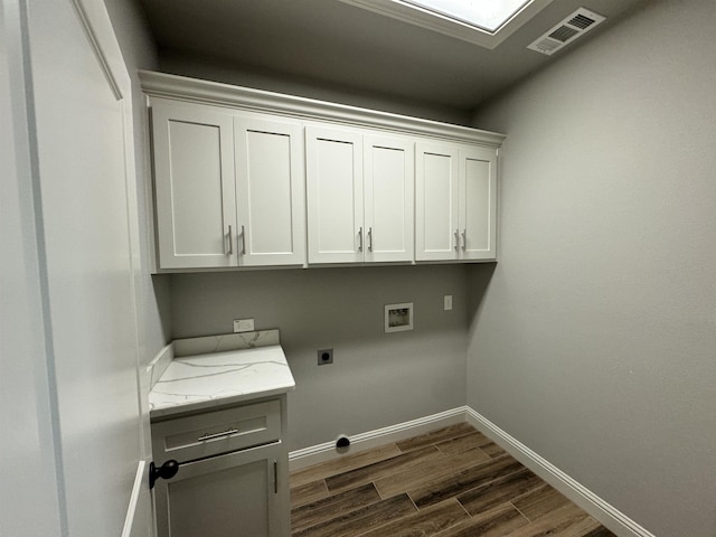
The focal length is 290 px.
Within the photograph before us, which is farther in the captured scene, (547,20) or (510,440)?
(510,440)

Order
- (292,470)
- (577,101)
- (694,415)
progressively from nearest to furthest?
(694,415) → (577,101) → (292,470)

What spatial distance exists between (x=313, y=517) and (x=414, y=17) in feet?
8.95

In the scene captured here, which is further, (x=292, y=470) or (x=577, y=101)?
(x=292, y=470)

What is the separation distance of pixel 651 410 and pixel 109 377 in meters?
2.11

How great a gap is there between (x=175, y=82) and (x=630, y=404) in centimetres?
274

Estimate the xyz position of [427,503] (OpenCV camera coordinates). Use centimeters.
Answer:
(42, 140, 170)

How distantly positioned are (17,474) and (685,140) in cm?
210

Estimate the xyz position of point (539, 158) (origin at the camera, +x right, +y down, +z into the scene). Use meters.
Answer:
(1.17, -0.71, 1.84)

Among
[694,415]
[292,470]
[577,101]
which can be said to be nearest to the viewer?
[694,415]

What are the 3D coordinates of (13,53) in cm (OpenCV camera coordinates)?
(-32, -20, 26)

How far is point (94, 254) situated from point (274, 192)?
115 centimetres

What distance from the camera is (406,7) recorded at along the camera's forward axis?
1350mm

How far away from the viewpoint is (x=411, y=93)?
2.13 m

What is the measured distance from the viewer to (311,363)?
79.0 inches

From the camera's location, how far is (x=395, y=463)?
2.03m

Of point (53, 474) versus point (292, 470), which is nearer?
point (53, 474)

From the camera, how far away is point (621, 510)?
4.92 ft

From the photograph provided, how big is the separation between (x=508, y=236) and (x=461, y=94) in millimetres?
1126

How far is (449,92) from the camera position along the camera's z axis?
83.4 inches

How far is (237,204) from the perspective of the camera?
4.86 feet

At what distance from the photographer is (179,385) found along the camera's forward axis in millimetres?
1295

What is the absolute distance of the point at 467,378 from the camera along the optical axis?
2.51m
